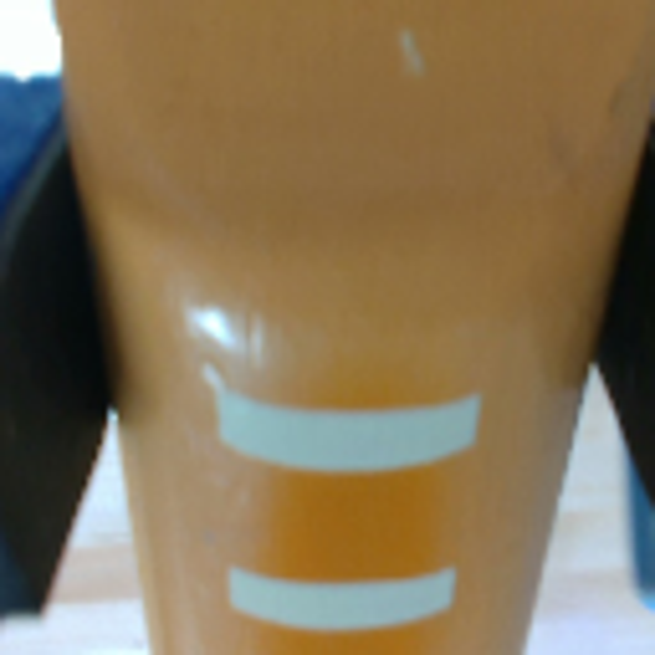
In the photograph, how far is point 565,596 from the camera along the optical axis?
0.365 meters

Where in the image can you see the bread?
[345,335]
